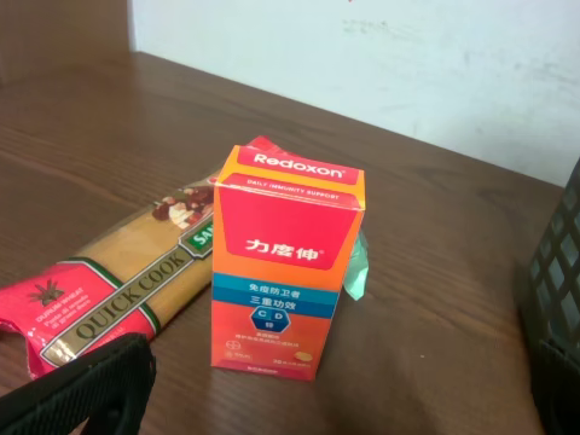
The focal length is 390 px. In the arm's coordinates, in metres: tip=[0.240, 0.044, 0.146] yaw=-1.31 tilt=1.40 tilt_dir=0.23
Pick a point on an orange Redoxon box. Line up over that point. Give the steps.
Orange Redoxon box: pixel (289, 206)
Going straight down, the gripper lands: below the picture
Offset right in the picture ~ -0.020 m
Offset up in the picture ~ 0.089 m
Picture right, in the arm's axes = (cos(yaw), sin(yaw)) = (cos(-1.31), sin(-1.31)) = (0.258, -0.966)
Picture up, in the arm's axes = (-sin(yaw), cos(yaw)) = (0.966, 0.258)
Move = offset right * picture right + offset up * picture up = -0.020 * (0.258, -0.966) + 0.089 * (0.966, 0.258) = (0.081, 0.042) m
Target = tip + move = (0.240, 0.044) + (0.081, 0.042) = (0.321, 0.086) m
Distance to move = sqrt(0.081**2 + 0.042**2) = 0.091 m
Lined up before the move (within 0.02 m)? 0.091 >= 0.02, so no
